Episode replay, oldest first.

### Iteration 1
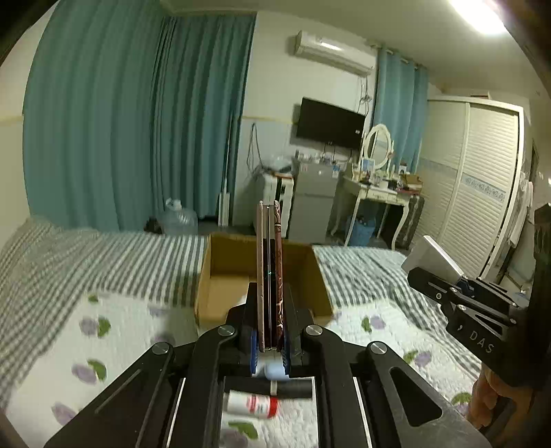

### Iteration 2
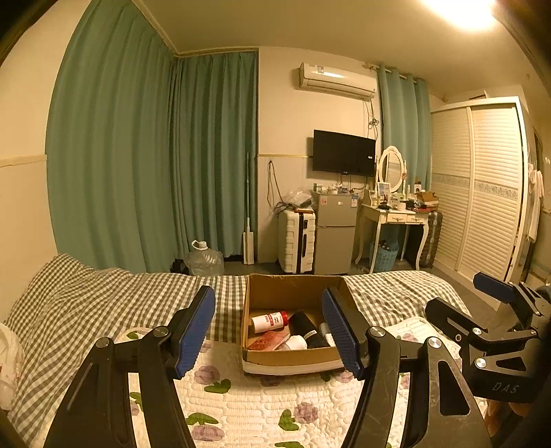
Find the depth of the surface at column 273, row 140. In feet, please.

6.7

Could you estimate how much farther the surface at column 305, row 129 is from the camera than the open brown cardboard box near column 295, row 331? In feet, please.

5.1

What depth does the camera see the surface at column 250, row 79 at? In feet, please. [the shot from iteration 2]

6.0

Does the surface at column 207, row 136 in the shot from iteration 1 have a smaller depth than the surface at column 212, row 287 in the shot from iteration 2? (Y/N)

N

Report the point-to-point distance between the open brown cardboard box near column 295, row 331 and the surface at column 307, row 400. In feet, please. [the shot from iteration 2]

0.5

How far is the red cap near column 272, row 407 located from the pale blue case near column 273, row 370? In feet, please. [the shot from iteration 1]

0.2

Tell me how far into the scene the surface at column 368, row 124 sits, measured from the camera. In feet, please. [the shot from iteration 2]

6.5

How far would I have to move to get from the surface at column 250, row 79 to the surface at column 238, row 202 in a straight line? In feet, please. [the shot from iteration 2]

4.6

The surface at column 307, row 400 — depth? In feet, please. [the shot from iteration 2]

0.9

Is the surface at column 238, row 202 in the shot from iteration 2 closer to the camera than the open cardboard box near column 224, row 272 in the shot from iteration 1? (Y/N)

N

